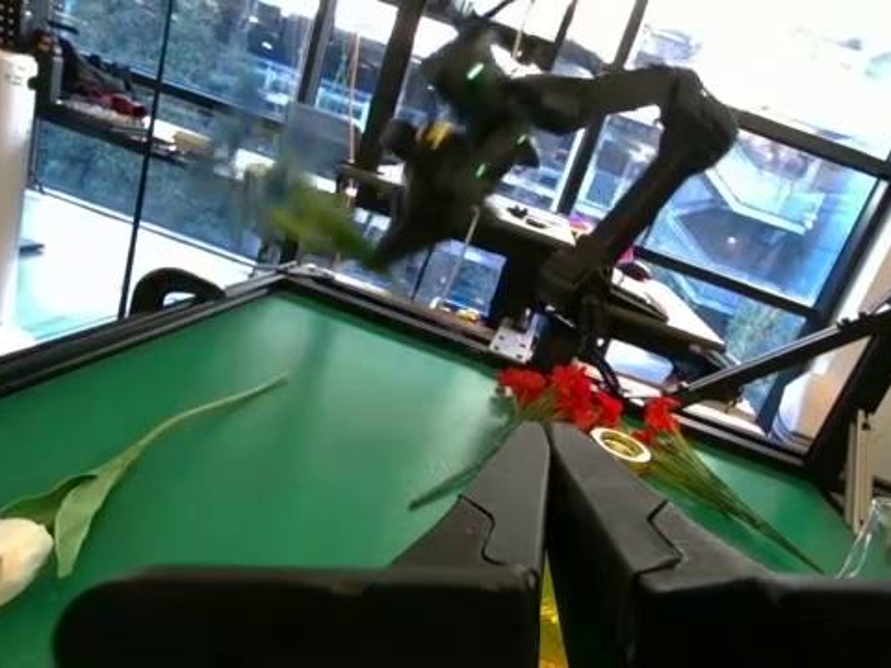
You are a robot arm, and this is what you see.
Operator: Quick check: fingertips to the white bud, along the approach axis, how far? In cm, please. Roughly is fine.
Robot: around 10cm
Operator: What lateral offset do the fingertips have to make up to be aligned with the white bud? In cm, please. Roughly is fine.
Robot: left by 21cm
Operator: Find the gripper-frame vertical offset from the pointing axis to the white bud. In cm, please. Roughly is fine.
Robot: down by 11cm
